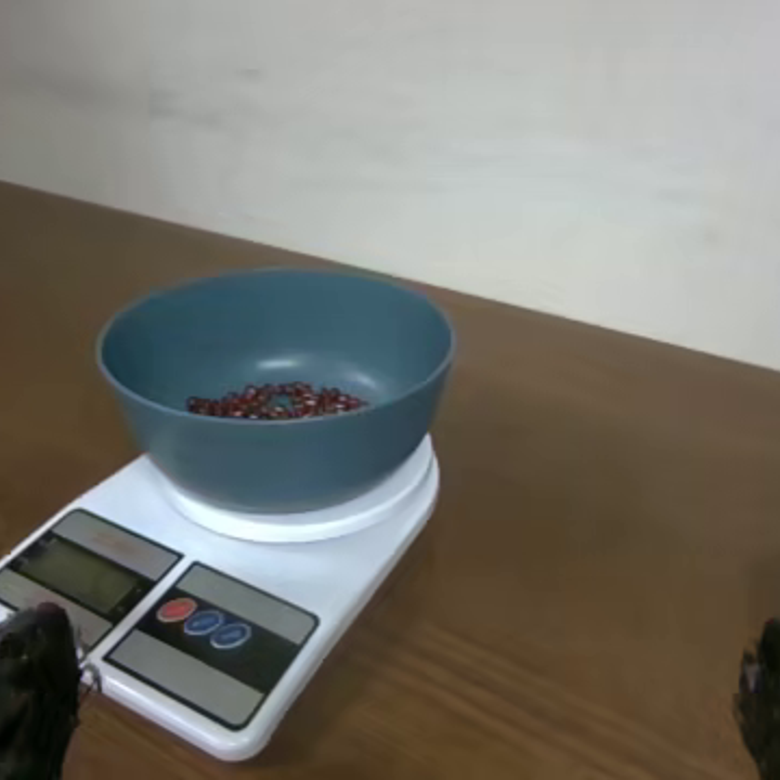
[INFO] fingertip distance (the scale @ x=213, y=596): 22.9 centimeters.
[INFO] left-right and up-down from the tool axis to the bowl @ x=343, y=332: Left 4.8 centimeters / down 7.0 centimeters.
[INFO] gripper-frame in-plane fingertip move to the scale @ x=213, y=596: Left 9.0 centimeters / down 13.4 centimeters.
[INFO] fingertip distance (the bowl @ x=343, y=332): 32.9 centimeters.
